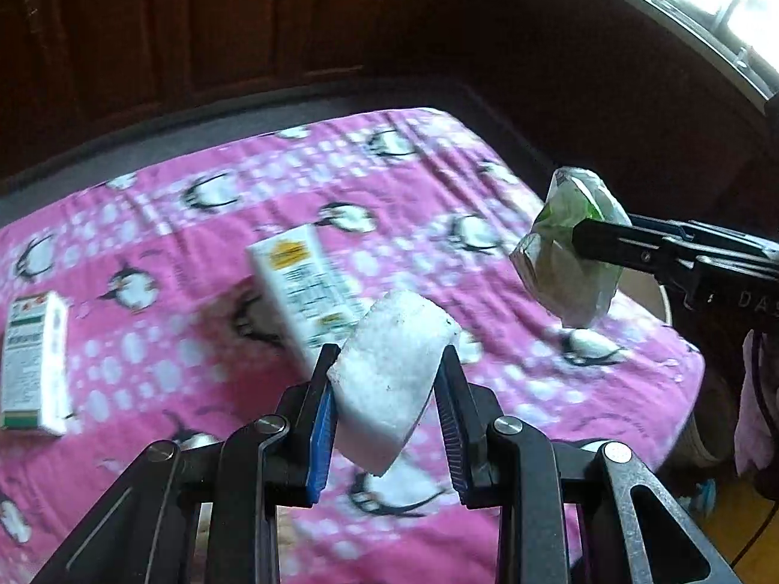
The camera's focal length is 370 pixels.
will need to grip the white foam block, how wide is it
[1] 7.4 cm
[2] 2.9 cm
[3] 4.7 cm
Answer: 2
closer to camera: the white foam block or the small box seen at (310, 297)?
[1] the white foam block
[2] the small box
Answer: 1
